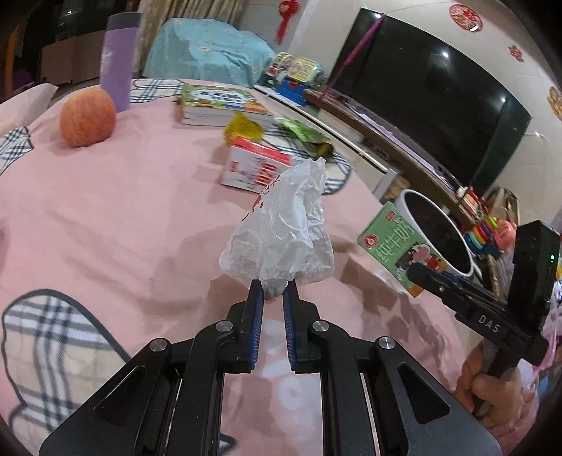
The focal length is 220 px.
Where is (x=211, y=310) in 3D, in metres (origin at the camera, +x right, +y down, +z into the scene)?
(-0.040, 0.055, 0.138)

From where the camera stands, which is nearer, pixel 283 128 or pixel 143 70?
pixel 283 128

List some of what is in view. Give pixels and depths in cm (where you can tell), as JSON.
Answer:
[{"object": "bin", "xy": [409, 207]}, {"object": "purple bottle", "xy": [118, 63]}, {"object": "yellow wrapper", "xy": [244, 128], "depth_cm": 25.3}, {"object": "carton", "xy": [393, 246], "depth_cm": 17.4}, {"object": "apple", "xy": [88, 118]}, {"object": "crumpled white wrapper", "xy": [281, 228]}]

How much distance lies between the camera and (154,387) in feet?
0.15

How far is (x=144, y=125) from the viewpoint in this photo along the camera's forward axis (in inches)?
10.59

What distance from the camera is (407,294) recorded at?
0.20 metres

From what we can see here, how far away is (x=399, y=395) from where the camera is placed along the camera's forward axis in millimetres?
40

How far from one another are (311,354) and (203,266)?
0.375 feet

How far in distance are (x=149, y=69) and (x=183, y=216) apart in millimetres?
2152

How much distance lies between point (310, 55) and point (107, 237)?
1923 millimetres

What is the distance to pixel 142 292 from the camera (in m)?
0.13

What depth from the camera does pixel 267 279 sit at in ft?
0.35

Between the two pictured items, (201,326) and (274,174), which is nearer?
(201,326)

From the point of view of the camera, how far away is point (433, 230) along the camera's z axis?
380mm

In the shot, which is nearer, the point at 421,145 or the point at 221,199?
the point at 221,199

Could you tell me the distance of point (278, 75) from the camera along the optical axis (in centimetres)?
134.3

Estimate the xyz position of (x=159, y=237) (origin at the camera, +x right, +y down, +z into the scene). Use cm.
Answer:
(-9.1, 0.6, 16.2)

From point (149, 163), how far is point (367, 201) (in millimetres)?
304
